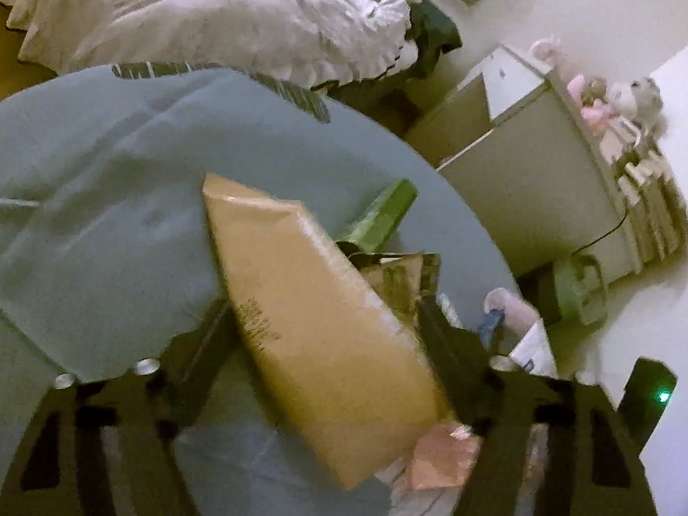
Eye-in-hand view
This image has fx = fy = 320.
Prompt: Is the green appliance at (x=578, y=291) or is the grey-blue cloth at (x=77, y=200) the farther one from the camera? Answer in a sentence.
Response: Seen from the camera, of the green appliance at (x=578, y=291) and the grey-blue cloth at (x=77, y=200) the further one is the green appliance.

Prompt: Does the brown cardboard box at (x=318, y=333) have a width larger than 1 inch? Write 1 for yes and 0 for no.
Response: 1

